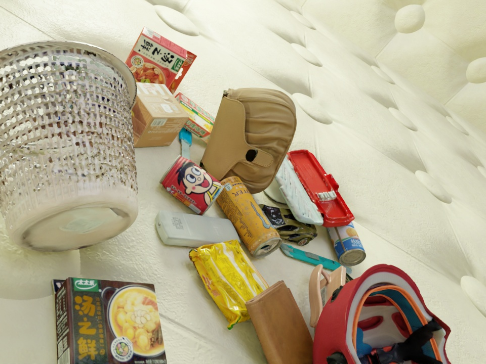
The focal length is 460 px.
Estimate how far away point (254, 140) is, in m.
0.807
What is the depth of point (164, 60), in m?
0.950
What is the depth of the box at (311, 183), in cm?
95.0
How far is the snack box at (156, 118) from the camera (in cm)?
86.1
